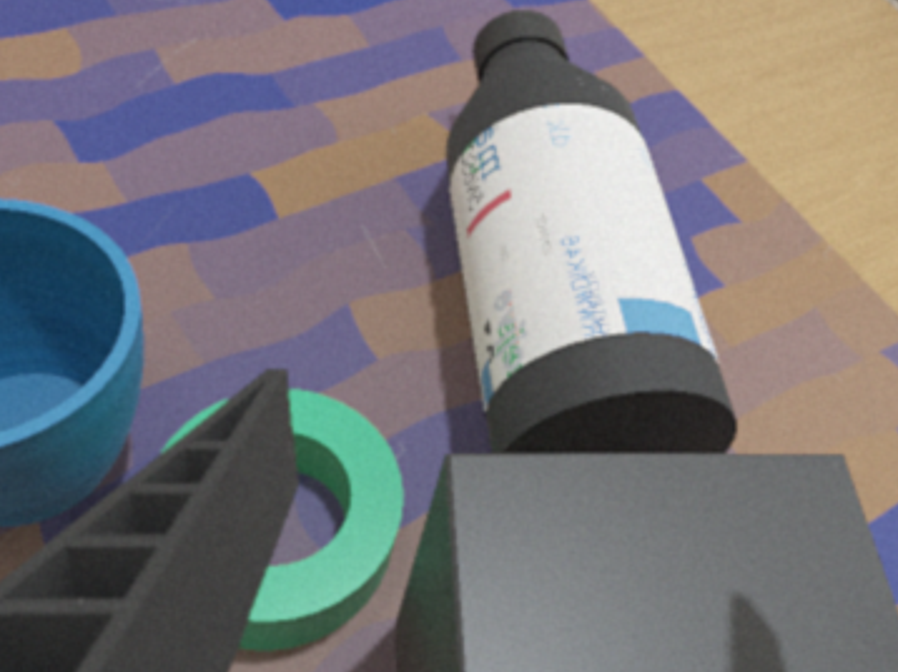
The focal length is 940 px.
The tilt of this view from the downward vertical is 36 degrees.
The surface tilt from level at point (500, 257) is 57 degrees.
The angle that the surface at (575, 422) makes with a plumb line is 0 degrees.
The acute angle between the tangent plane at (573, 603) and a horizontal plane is 0 degrees.
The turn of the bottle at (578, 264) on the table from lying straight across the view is 83 degrees.
